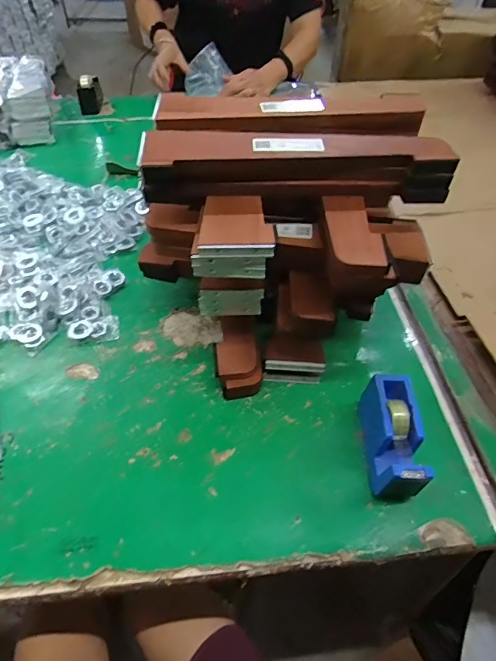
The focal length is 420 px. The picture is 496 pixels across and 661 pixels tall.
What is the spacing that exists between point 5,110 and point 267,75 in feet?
2.039

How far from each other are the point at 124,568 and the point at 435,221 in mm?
884

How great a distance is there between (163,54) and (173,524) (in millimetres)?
1168

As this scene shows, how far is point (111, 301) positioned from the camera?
69.2cm

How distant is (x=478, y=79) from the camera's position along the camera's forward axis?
1117mm

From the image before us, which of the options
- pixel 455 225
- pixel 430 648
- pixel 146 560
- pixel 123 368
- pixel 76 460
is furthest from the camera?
pixel 455 225

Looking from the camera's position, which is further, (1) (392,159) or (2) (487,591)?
(2) (487,591)

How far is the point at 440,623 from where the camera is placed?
2.532 ft

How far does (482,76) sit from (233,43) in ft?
2.225

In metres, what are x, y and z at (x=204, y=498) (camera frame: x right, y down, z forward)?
(-0.051, 0.197, 0.495)

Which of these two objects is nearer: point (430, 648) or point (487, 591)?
point (430, 648)

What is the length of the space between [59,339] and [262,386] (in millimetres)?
314

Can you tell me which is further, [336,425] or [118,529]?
[336,425]

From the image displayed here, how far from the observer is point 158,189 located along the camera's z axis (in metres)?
0.471

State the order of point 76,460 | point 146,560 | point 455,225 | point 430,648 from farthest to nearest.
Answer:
point 455,225 → point 430,648 → point 76,460 → point 146,560

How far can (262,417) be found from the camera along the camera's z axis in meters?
0.563

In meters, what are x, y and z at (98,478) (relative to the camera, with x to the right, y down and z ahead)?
(-0.179, 0.177, 0.506)

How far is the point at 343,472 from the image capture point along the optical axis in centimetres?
52.1

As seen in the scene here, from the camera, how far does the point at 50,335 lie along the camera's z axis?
2.090 feet

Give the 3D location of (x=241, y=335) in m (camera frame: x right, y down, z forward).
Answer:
(-0.010, 0.008, 0.597)

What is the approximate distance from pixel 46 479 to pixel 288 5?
4.294 ft

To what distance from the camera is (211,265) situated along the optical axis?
0.459m

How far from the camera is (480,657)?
0.754m
